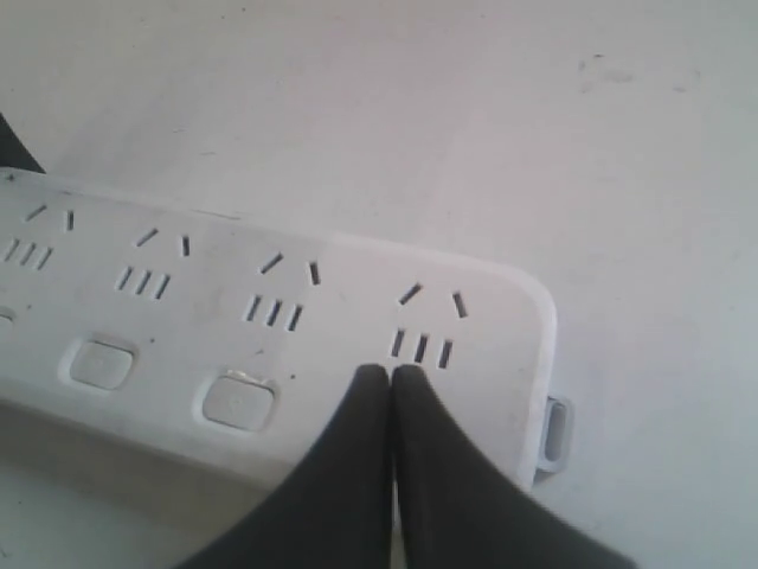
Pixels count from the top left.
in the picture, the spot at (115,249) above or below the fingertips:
above
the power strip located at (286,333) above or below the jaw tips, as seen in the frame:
above
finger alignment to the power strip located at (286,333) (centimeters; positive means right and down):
(-2.1, -0.5)
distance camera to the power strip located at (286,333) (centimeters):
14.2
